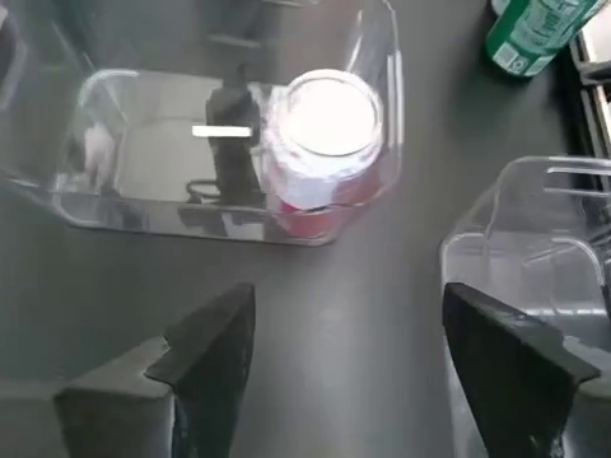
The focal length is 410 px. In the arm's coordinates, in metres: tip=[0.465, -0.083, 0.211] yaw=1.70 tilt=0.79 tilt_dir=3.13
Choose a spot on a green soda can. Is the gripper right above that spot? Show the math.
Green soda can: pixel (536, 27)
Spot straight below the gripper: (284, 372)
Offset right in the image ≈ 0.203 m
Offset up in the image ≈ 0.275 m
Image right, in the arm's axes = (cos(yaw), sin(yaw)) = (cos(1.70), sin(1.70)) = (-0.129, 0.992)
Image up, in the arm's axes = (-sin(yaw), cos(yaw)) = (-0.992, -0.129)
Move = offset right * image right + offset up * image up = 0.203 * (-0.129, 0.992) + 0.275 * (-0.992, -0.129) = (-0.299, 0.166) m
Target = tip + move = (0.465, -0.083) + (-0.299, 0.166) = (0.166, 0.083) m
Length of the move = sqrt((-0.299)^2 + 0.166^2) = 0.342 m
Lined up (within 0.02 m)? 0.342 >= 0.02, so no
